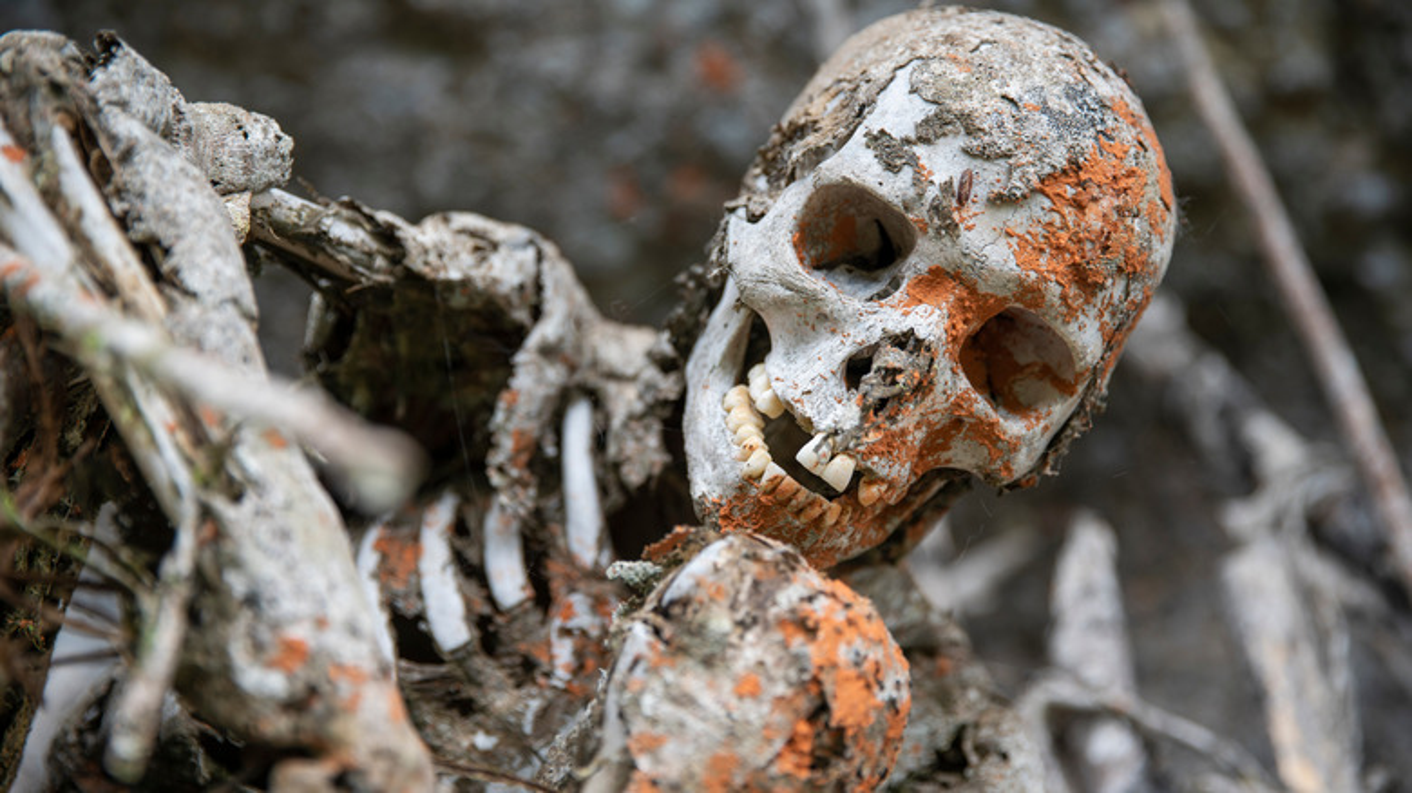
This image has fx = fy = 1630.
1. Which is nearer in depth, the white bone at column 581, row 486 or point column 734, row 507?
Point column 734, row 507
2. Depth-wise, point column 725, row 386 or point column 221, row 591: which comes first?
Point column 221, row 591
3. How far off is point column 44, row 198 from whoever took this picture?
About 40.4 cm
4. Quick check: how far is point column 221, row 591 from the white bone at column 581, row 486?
About 20.2 cm
